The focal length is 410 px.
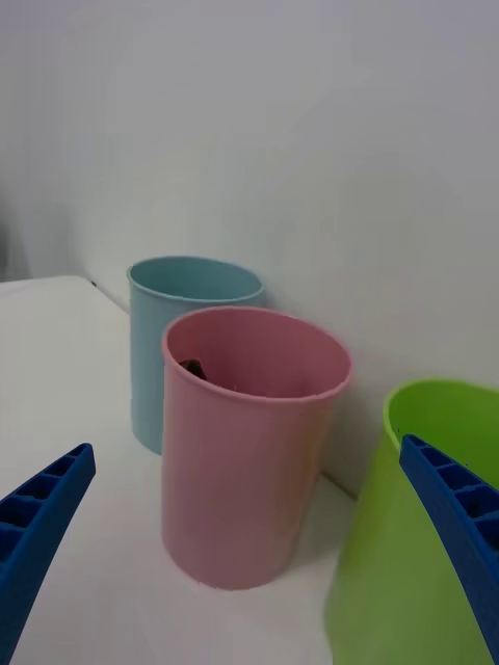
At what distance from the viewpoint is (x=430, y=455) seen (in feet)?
0.422

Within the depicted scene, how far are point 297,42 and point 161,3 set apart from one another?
11.40 inches

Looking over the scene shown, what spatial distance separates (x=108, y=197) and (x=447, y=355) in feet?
2.389

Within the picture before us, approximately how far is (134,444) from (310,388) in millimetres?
267

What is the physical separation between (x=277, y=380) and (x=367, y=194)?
0.211m

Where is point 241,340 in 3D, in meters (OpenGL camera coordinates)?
(-0.004, -0.005, -0.428)

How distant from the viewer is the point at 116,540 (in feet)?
1.351

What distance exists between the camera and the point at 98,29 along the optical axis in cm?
73.7

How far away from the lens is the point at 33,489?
114 millimetres

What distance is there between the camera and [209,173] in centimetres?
58.7

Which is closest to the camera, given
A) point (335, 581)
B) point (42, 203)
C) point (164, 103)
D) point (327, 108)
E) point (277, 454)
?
point (277, 454)

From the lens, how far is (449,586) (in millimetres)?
238

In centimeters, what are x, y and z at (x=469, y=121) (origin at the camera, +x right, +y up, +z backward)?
(18.2, 17.5, -32.8)

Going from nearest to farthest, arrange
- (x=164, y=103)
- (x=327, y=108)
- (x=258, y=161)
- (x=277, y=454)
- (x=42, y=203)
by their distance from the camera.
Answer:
(x=277, y=454), (x=327, y=108), (x=258, y=161), (x=164, y=103), (x=42, y=203)

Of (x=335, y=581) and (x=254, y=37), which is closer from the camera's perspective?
(x=335, y=581)

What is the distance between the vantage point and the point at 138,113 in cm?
69.5

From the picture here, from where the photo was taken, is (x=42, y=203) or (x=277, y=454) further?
(x=42, y=203)

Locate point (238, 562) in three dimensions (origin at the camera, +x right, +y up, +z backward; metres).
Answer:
(-0.006, -0.205, -0.365)

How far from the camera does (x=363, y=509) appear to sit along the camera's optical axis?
30.7 cm

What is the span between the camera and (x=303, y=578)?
15.87 inches

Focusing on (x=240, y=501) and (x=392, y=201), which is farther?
(x=392, y=201)

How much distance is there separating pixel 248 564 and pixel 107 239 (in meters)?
0.736

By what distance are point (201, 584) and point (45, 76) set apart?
112.6 centimetres
